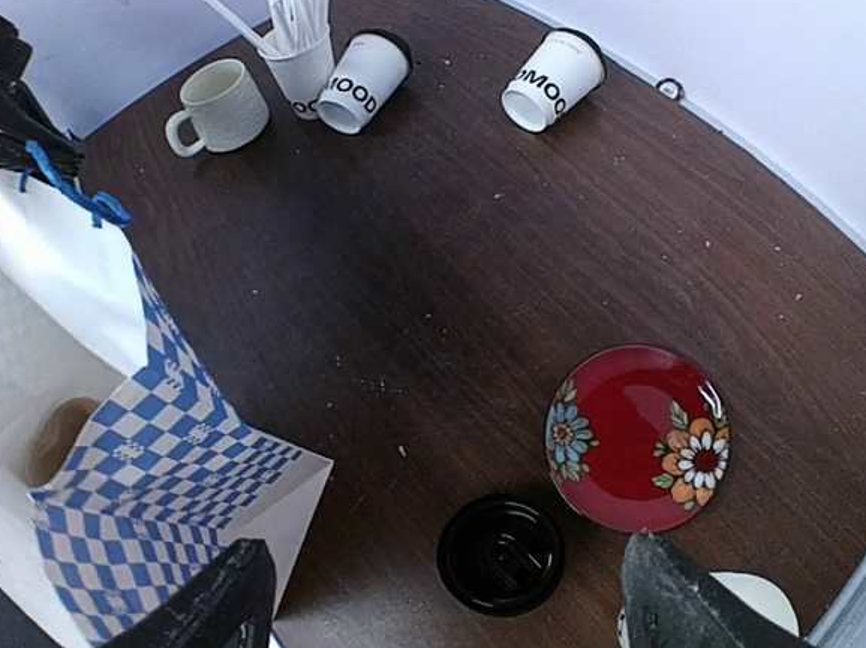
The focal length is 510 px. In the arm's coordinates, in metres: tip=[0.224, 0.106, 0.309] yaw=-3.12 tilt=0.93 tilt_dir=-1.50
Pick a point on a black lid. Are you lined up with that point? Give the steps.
Black lid: pixel (501, 552)
Spot straight below the gripper: (476, 564)
Offset right in the picture ≈ 0.017 m
Offset up in the picture ≈ 0.009 m
Picture right, in the arm's axes = (cos(yaw), sin(yaw)) = (cos(-3.12), sin(-3.12)) = (-1.000, -0.022)
Picture up, in the arm's axes = (-sin(yaw), cos(yaw)) = (0.022, -1.000)
Move = offset right × picture right + offset up × picture up = 0.017 × (-1.000, -0.022) + 0.009 × (0.022, -1.000) = (-0.017, -0.009) m
Target = tip + move = (0.224, 0.106) + (-0.017, -0.009) = (0.207, 0.097) m
Length of the move = √((-0.017)² + (-0.009)²) = 0.019 m
Lined up (within 0.02 m)? 0.019 < 0.02, so yes
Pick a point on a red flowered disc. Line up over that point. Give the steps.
Red flowered disc: pixel (637, 425)
Spot straight below the gripper: (476, 564)
Offset right in the picture ≈ 0.135 m
Offset up in the picture ≈ 0.102 m
Picture right, in the arm's axes = (cos(yaw), sin(yaw)) = (cos(-3.12), sin(-3.12)) = (-1.000, -0.022)
Picture up, in the arm's axes = (-sin(yaw), cos(yaw)) = (0.022, -1.000)
Move = offset right × picture right + offset up × picture up = 0.135 × (-1.000, -0.022) + 0.102 × (0.022, -1.000) = (-0.133, -0.105) m
Target = tip + move = (0.224, 0.106) + (-0.133, -0.105) = (0.091, 0.001) m
Length of the move = √((-0.133)² + (-0.105)²) = 0.169 m
Lined up already (within 0.02 m)? 0.169 ≥ 0.02, so no
